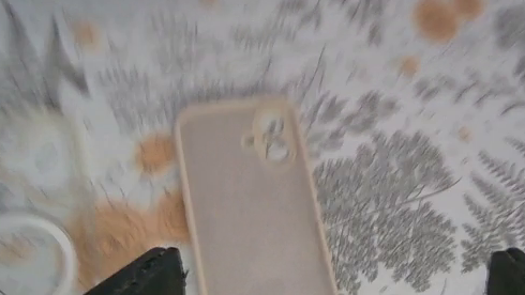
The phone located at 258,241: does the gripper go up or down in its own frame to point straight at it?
down
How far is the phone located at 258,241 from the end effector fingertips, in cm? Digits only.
18.9
